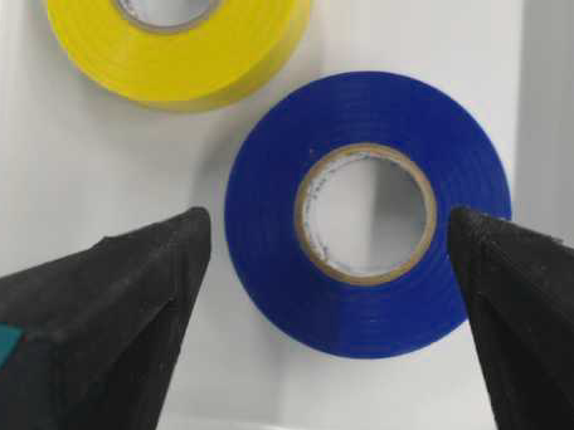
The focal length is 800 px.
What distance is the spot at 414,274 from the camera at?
Somewhere near 8.1 inches.
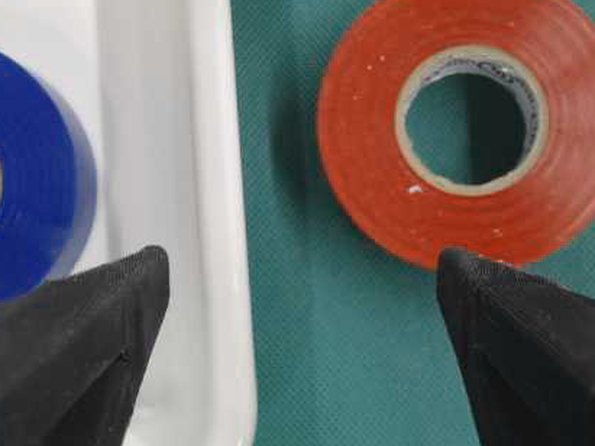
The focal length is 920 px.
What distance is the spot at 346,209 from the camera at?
Somewhere near 8.9 inches.
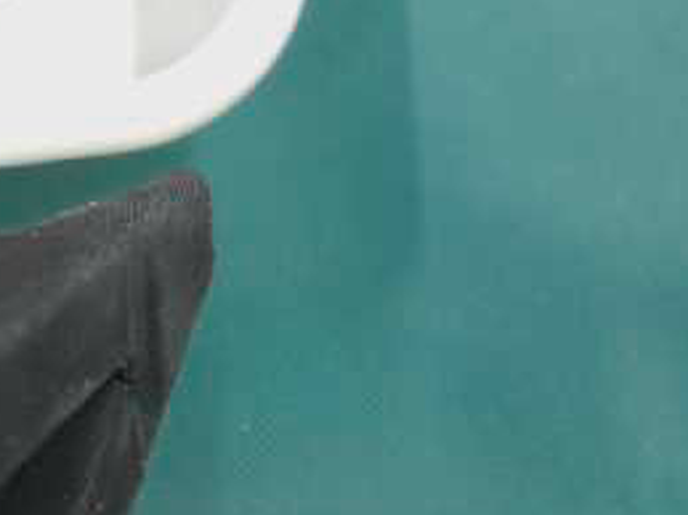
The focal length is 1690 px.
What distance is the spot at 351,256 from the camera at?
Somewhere near 11.9 inches.
